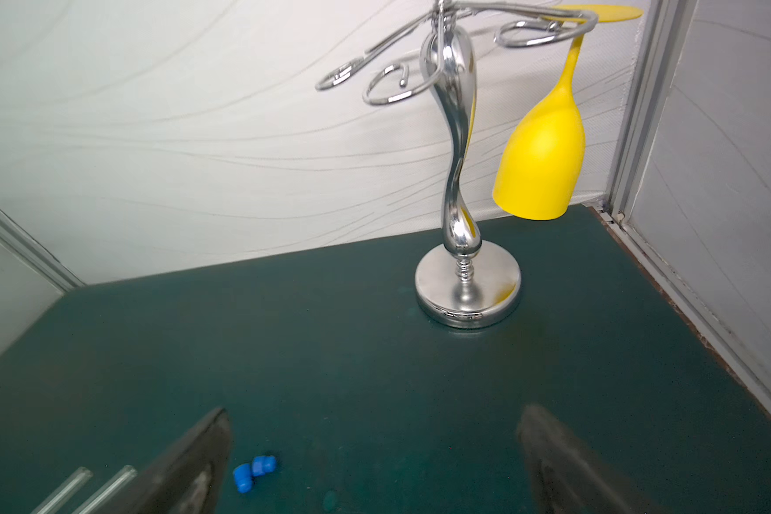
wrist camera vertical offset from the tool axis to the blue stopper @ (244, 470)
Give it in cm.
Down: 23.7 centimetres
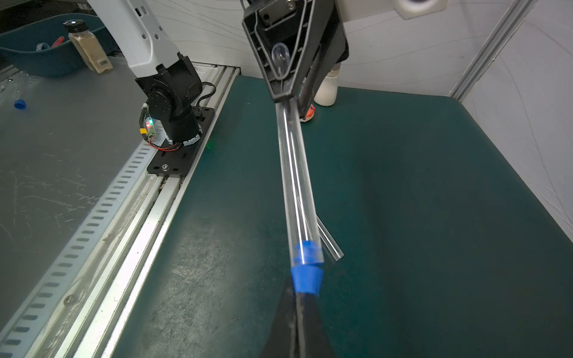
wrist camera vertical offset from the tool axis to the tube @ (305, 249)
Give it in cm.
Up: 1.0 centimetres
